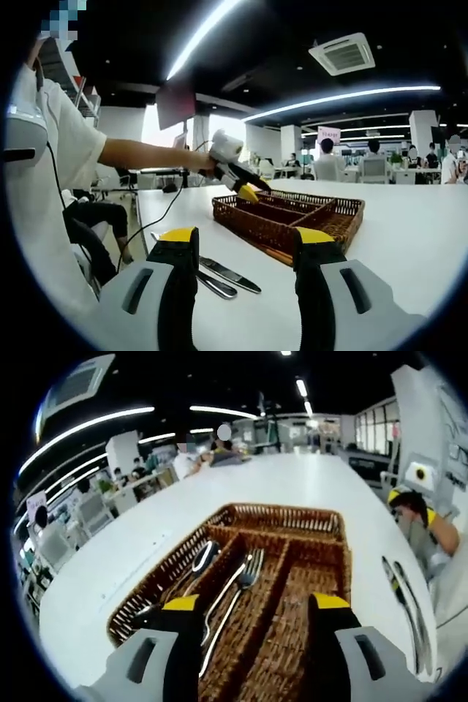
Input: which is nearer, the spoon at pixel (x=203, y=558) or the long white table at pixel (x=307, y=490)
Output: spoon
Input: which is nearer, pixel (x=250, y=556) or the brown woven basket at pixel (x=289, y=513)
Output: pixel (x=250, y=556)
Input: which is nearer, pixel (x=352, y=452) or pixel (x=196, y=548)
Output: pixel (x=196, y=548)
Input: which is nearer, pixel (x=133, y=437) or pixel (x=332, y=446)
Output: pixel (x=133, y=437)
